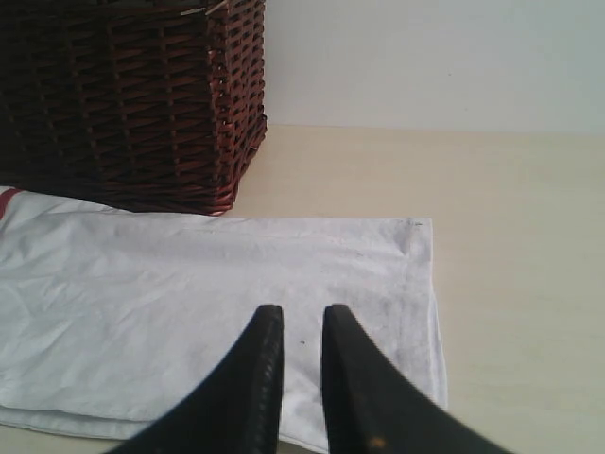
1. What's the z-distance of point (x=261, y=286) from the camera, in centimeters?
Around 38.0 cm
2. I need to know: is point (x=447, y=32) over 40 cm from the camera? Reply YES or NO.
YES
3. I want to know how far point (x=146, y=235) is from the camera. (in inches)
Around 16.4 in
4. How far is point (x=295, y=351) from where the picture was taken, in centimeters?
Around 32.6 cm
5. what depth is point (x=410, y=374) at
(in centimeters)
Around 31.3 cm
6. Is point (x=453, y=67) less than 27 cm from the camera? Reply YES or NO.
NO
